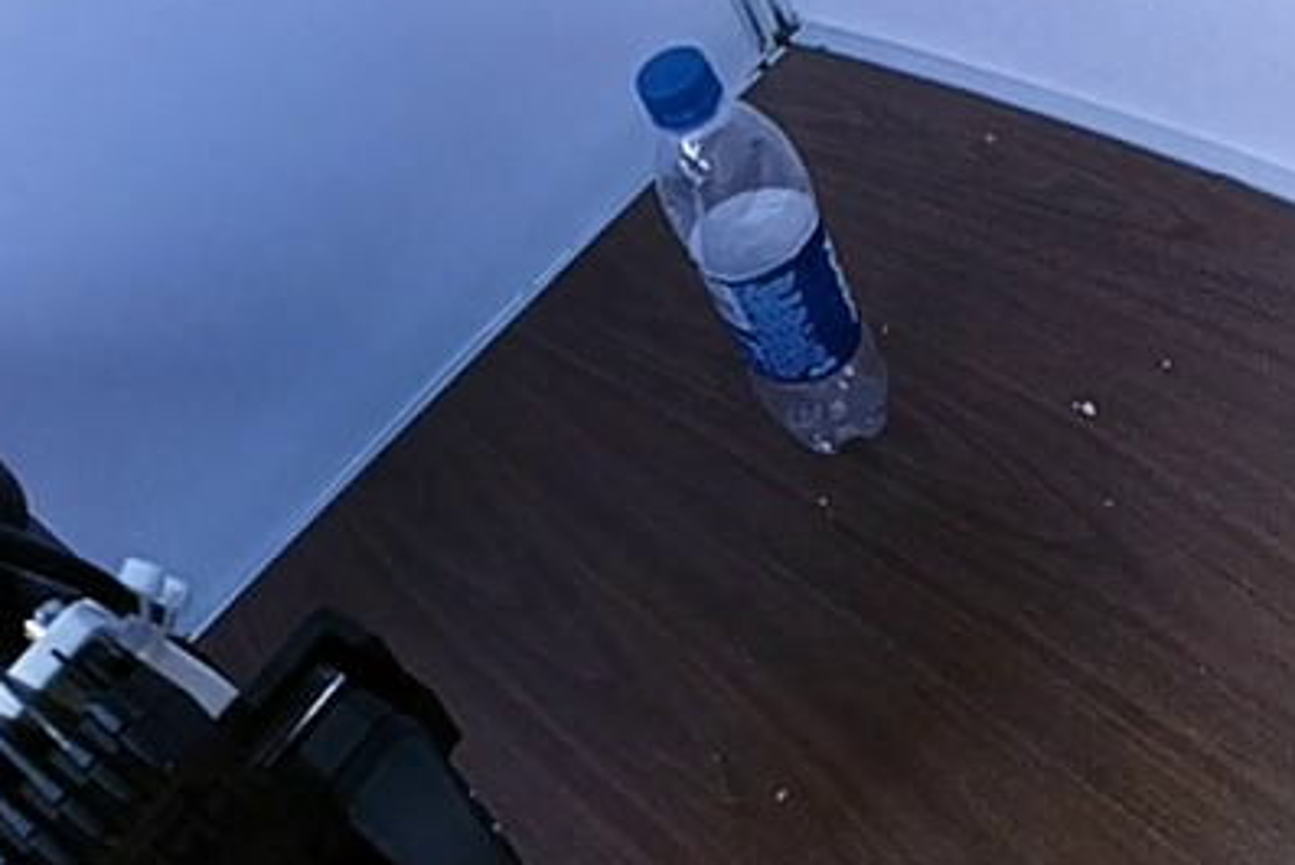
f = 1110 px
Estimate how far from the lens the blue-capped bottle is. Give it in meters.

0.43 m

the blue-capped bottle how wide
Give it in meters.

0.06 m

